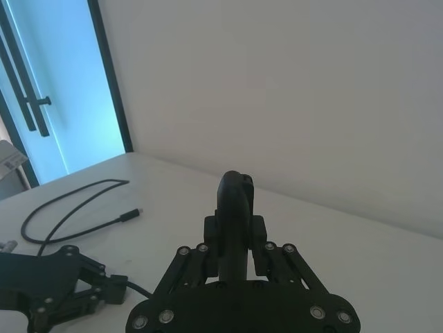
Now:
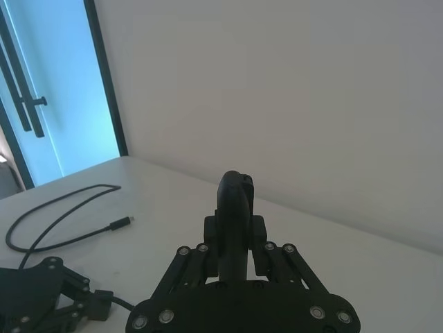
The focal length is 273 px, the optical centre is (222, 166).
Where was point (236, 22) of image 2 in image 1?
[238, 18]
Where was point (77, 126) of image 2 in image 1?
[82, 124]
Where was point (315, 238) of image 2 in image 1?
[318, 225]
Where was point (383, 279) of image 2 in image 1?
[383, 261]
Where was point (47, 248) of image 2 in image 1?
[61, 239]
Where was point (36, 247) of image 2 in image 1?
[51, 238]
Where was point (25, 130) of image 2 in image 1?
[30, 129]
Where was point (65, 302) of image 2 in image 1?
[83, 286]
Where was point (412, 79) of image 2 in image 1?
[409, 69]
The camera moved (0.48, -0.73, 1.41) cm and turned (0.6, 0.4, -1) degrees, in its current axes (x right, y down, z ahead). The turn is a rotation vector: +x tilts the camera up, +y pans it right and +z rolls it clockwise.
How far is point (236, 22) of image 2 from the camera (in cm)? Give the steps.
Same point in image 1: (238, 18)
Lens distortion: small
With the camera's turn undone = (238, 18) rotated by (-0.6, -0.4, 1) degrees = (239, 22)
Disparity in x = 239 - 236 = 3 px, too small to triangulate
Depth by eye: about 38.7 cm
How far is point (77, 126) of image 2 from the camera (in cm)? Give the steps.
Same point in image 1: (82, 124)
Lens distortion: small
With the camera's turn undone = (82, 124) rotated by (-0.6, -0.4, 1) degrees = (81, 124)
Disparity in x = 81 - 77 = 4 px, too small to triangulate
Depth by eye: about 95.8 cm
